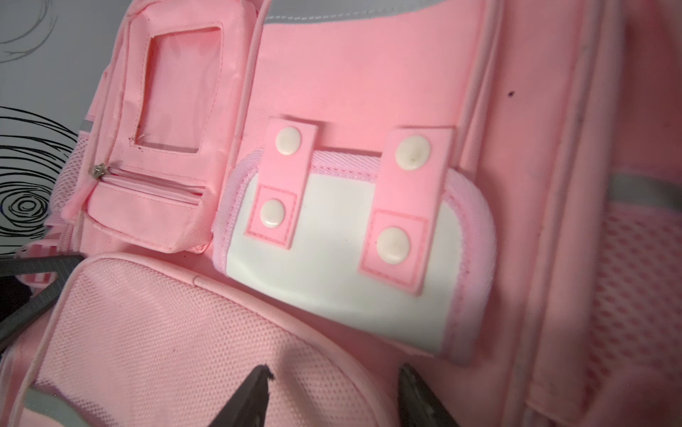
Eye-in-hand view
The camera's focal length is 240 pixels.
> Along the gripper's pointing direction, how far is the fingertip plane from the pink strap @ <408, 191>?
1.8 cm
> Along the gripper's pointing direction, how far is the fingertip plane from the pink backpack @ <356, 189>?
2.6 cm
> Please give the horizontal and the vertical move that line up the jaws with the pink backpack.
right by 0.8 cm, up by 5.4 cm
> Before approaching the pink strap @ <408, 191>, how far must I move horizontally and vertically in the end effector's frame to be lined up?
right by 2.6 cm, up by 5.6 cm
